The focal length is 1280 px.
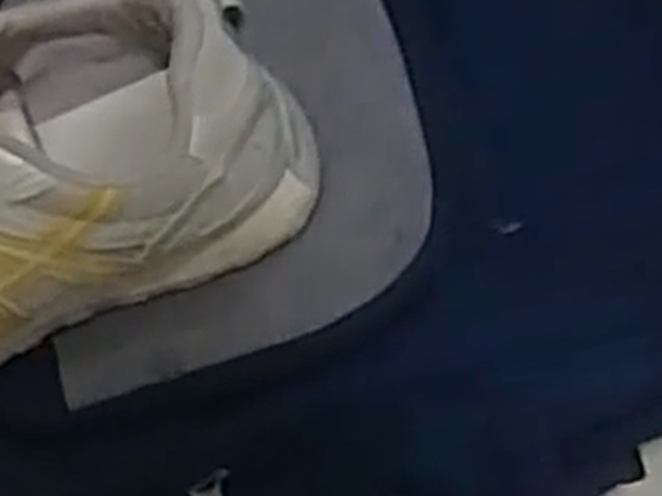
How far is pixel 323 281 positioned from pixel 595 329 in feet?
0.306

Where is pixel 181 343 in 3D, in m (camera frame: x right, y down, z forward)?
(-0.054, 0.034, 0.458)

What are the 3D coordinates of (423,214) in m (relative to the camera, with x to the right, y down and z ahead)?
(0.033, -0.012, 0.471)

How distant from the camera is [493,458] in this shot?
0.428 meters

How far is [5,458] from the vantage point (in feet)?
1.449

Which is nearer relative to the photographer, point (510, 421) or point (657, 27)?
point (510, 421)

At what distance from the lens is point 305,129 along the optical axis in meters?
0.461

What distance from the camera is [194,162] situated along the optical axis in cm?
40.7

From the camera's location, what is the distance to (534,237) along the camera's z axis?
18.30 inches

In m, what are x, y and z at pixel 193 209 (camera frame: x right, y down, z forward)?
(-0.046, -0.013, 0.423)

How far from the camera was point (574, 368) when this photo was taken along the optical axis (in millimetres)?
437

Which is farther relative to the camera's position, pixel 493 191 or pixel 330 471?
pixel 493 191

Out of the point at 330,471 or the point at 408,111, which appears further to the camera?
the point at 408,111

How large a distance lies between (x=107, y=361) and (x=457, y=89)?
6.57 inches

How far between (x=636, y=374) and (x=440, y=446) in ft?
0.222

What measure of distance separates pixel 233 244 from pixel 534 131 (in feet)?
0.385

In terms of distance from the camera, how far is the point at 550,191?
1.543 feet

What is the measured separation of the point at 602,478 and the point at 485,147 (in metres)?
0.125

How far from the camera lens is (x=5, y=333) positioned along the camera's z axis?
0.434 meters

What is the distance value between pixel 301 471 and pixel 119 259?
3.70 inches

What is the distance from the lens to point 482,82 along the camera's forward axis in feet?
1.619
